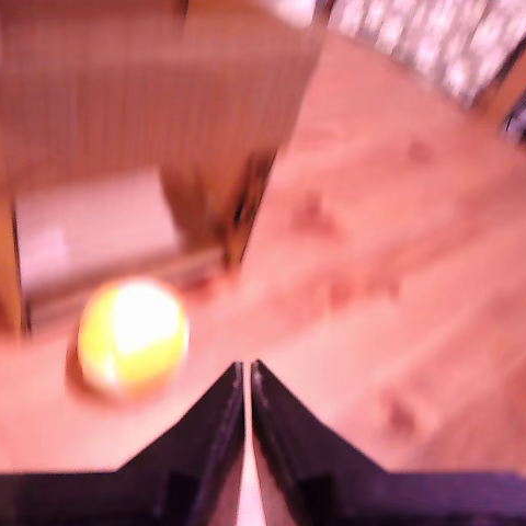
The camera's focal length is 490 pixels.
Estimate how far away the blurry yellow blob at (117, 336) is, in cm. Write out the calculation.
Physical size ≈ 5.7 cm
Edges: (78, 336), (187, 336)
Size in pixels = 187 − 78 = 109 px
Distance = focal length × physical size ÷ size in pixels = 490 × 5.7 ÷ 109 = 25.6 cm
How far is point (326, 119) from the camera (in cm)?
53.0
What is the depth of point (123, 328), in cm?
25.2
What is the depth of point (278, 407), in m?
0.100
